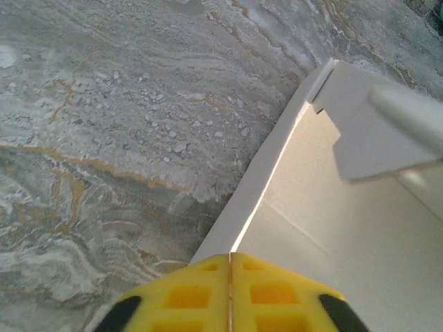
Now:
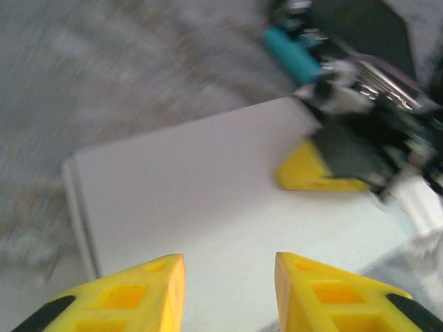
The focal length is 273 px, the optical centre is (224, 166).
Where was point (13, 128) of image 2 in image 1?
[77, 56]
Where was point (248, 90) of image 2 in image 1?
[411, 77]
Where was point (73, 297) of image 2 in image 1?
on the gripper
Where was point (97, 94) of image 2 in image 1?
[209, 33]
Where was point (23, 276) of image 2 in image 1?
[35, 317]
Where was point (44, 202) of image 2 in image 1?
[98, 187]
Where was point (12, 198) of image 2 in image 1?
[48, 169]
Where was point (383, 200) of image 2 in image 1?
out of view
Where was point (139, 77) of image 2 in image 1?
[270, 22]
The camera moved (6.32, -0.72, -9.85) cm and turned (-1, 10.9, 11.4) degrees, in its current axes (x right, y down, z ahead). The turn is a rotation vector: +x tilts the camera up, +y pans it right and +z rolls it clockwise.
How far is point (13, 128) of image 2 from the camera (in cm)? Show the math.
Match in image 1: (77, 56)
Lens distortion: small
With the camera's turn undone = (77, 56) rotated by (1, -10.9, -11.4) degrees = (-24, 76)
Disparity in y = 76 − 128 = -52 px
Pixels from centre = 76 − 166 = -90 px
Depth = (focal length × move down − pixels from centre × move ahead) ÷ disparity = (273 × (-0.72) − (-90) × (-9.85)) ÷ (-52) = (-196.56 − 886.5) ÷ (-52) = -1083.06 ÷ (-52) = 20.8 cm
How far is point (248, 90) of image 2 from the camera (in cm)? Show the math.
Match in image 1: (411, 77)
Lens distortion: small
With the camera's turn undone = (411, 77) rotated by (1, -10.9, -11.4) degrees = (325, 53)
Disparity in x = 325 − 248 = 77 px
Pixels from centre = 325 − 224 = 101 px
Depth = (focal length × move right − pixels from centre × move ahead) ÷ disparity = (273 × 6.32 − 101 × (-9.85)) ÷ 77 = (1725.36 − (-994.85)) ÷ 77 = 2720.21 ÷ 77 = 35.3 cm
